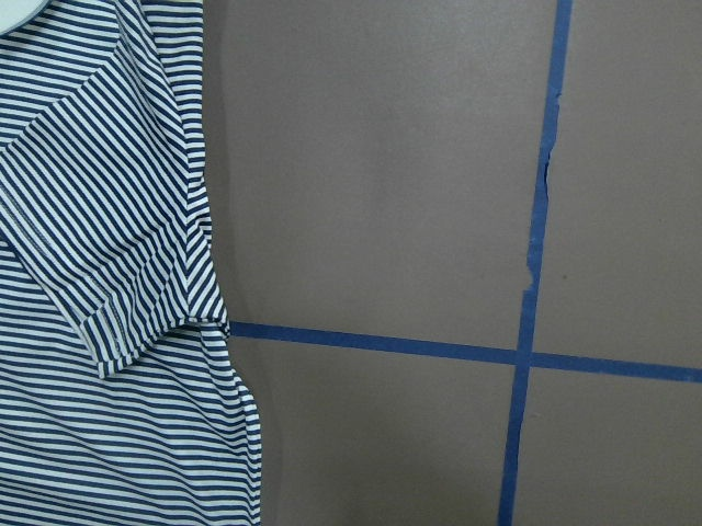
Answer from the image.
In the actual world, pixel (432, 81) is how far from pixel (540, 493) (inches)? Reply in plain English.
The distance is about 11.2 inches.
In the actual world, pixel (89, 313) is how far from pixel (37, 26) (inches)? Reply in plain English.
The distance is about 7.5 inches.
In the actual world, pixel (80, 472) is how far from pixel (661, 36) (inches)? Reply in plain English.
The distance is about 19.0 inches.
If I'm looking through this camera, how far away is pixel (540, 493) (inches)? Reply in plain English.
Close to 13.4 inches.
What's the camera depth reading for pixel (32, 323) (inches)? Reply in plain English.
It's 13.1 inches away.
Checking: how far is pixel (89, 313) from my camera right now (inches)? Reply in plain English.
Around 13.2 inches.
